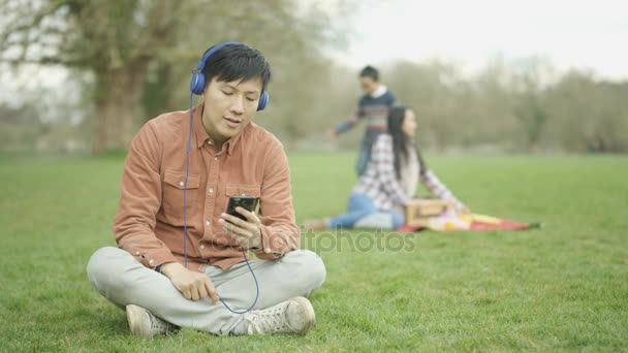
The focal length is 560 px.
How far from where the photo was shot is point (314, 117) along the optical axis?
147 ft

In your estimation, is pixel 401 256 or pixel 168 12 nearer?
pixel 401 256

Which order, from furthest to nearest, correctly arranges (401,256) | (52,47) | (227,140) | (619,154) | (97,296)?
(619,154) → (52,47) → (401,256) → (97,296) → (227,140)

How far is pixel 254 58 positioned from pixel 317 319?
1578mm

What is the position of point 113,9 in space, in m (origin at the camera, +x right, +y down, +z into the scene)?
(-6.27, -5.21, 17.42)

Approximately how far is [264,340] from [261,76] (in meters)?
1.42

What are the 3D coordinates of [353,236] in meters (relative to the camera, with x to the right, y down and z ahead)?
(0.45, 0.69, 6.36)

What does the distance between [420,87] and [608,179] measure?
32.9 m

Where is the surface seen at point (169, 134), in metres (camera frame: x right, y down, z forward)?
(-0.83, -0.24, 3.21)

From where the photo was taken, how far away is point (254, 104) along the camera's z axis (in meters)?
3.11

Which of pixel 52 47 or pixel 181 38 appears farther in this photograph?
pixel 181 38

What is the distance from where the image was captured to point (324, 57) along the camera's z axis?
2764 cm

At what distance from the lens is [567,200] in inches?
380

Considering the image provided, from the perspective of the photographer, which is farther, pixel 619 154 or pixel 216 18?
pixel 619 154

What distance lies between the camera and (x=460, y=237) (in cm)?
617

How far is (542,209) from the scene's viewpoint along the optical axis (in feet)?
28.7

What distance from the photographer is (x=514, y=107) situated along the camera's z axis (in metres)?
46.6

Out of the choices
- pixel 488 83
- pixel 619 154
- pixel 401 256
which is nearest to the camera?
pixel 401 256

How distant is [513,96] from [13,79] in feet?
131

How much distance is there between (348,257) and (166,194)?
2.42 metres

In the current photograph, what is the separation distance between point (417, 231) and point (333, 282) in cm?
256

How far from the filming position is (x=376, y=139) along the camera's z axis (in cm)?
815

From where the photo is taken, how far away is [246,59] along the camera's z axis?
300 centimetres
